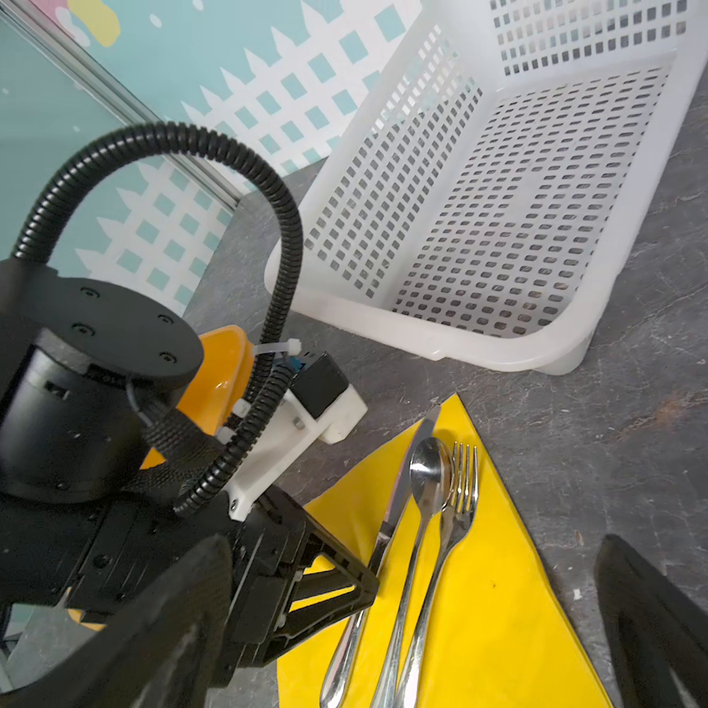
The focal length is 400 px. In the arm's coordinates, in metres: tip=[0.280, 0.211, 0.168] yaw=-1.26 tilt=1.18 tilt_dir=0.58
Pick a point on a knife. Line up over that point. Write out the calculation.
Knife: at (341, 665)
Spot straight below the gripper: (574, 608)
Offset right in the image ≈ -0.149 m
Offset up in the image ≈ -0.023 m
Image right, in the arm's axes = (cos(yaw), sin(yaw)) = (cos(-1.26), sin(-1.26)) = (0.306, -0.952)
Image up, in the arm's axes = (-sin(yaw), cos(yaw)) = (0.952, 0.306)
Move = offset right × image right + offset up × image up = -0.149 × (0.306, -0.952) + (-0.023) × (0.952, 0.306) = (-0.067, 0.135) m
Goal = tip + move = (0.280, 0.211) + (-0.067, 0.135) = (0.213, 0.346) m
Distance to move = √((-0.067)² + 0.135²) = 0.151 m
Lined up to begin with (within 0.02 m)? 0.151 ≥ 0.02, so no
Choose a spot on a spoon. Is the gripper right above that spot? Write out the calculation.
Spoon: at (431, 468)
Spot straight below the gripper: (574, 608)
Offset right in the image ≈ -0.072 m
Offset up in the image ≈ 0.077 m
Image right, in the arm's axes = (cos(yaw), sin(yaw)) = (cos(-1.26), sin(-1.26)) = (0.306, -0.952)
Image up, in the arm's axes = (-sin(yaw), cos(yaw)) = (0.952, 0.306)
Move = offset right × image right + offset up × image up = -0.072 × (0.306, -0.952) + 0.077 × (0.952, 0.306) = (0.051, 0.092) m
Goal = tip + move = (0.280, 0.211) + (0.051, 0.092) = (0.331, 0.303) m
Distance to move = √(0.051² + 0.092²) = 0.105 m
Lined up (within 0.02 m)? 0.105 ≥ 0.02, so no
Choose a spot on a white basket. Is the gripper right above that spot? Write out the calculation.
White basket: at (482, 190)
Spot straight below the gripper: (574, 608)
Offset right in the image ≈ -0.004 m
Offset up in the image ≈ 0.313 m
Image right, in the arm's axes = (cos(yaw), sin(yaw)) = (cos(-1.26), sin(-1.26)) = (0.306, -0.952)
Image up, in the arm's axes = (-sin(yaw), cos(yaw)) = (0.952, 0.306)
Move = offset right × image right + offset up × image up = -0.004 × (0.306, -0.952) + 0.313 × (0.952, 0.306) = (0.297, 0.100) m
Goal = tip + move = (0.280, 0.211) + (0.297, 0.100) = (0.577, 0.311) m
Distance to move = √(0.297² + 0.100²) = 0.313 m
Lined up (within 0.02 m)? 0.313 ≥ 0.02, so no
